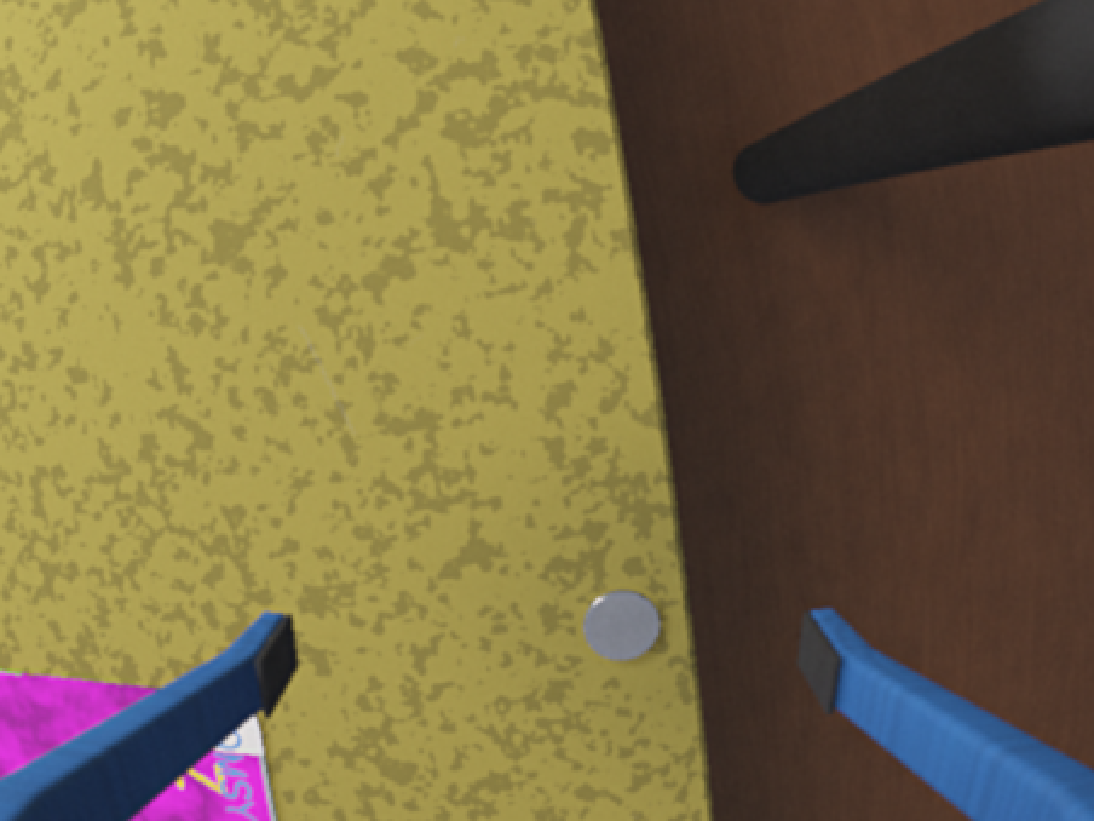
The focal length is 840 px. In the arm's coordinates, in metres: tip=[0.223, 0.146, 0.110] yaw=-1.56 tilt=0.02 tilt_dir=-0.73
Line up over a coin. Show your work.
Coin: pixel (620, 626)
Going straight down, the gripper lands at: (543, 477)
Gap right in the image ≈ 0.025 m
Gap up in the image ≈ -0.049 m
Image right, in the arm's axes = (cos(yaw), sin(yaw)) = (cos(-1.56), sin(-1.56)) = (0.011, -1.000)
Image up, in the arm's axes = (-sin(yaw), cos(yaw)) = (1.000, 0.011)
Move = gap right · image right + gap up · image up = 0.025 · (0.011, -1.000) + (-0.049) · (1.000, 0.011) = (-0.049, -0.026) m
Goal = tip + move = (0.223, 0.146) + (-0.049, -0.026) = (0.174, 0.120) m
Length of the move = √((-0.049)² + (-0.026)²) = 0.055 m
Lined up before the move (within 0.02 m)? 0.055 ≥ 0.02, so no
